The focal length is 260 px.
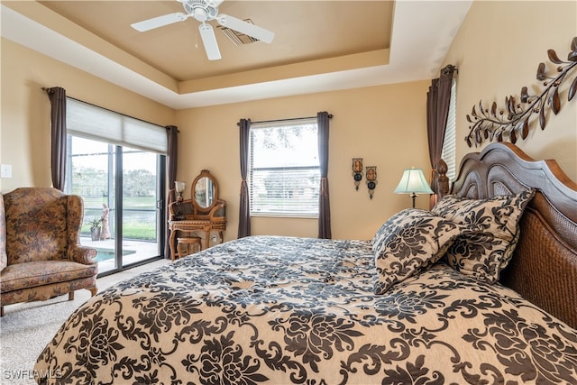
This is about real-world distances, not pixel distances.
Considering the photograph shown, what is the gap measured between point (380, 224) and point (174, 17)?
10.7 feet

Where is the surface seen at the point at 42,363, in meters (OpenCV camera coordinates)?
(-0.98, 0.68, 1.04)

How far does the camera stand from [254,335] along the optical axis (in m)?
0.87

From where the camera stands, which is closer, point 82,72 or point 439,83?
point 439,83

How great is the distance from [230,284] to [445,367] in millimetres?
901

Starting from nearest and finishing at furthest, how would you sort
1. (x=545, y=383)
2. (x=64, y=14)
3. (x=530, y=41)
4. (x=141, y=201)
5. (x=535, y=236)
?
(x=545, y=383) < (x=535, y=236) < (x=530, y=41) < (x=64, y=14) < (x=141, y=201)

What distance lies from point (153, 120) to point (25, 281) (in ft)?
9.44

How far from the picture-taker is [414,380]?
2.35 feet

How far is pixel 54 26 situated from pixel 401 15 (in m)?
3.20

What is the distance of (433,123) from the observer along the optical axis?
307 centimetres

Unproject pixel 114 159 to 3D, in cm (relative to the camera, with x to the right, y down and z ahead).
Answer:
(-250, -48, 375)

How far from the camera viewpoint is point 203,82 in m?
3.92

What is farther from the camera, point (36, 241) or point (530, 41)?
point (36, 241)

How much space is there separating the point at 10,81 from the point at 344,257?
366cm

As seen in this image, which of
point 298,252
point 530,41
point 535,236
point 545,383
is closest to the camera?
point 545,383

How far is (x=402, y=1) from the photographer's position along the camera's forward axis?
6.78ft

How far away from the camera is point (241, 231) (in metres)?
4.16

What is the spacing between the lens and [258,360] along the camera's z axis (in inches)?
32.6

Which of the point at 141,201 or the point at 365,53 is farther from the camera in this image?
the point at 141,201

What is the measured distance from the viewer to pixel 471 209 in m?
1.18

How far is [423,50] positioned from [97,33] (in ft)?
11.5

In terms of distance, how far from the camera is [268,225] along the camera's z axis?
165 inches

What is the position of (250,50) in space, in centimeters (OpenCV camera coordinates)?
(-46, -171, 313)
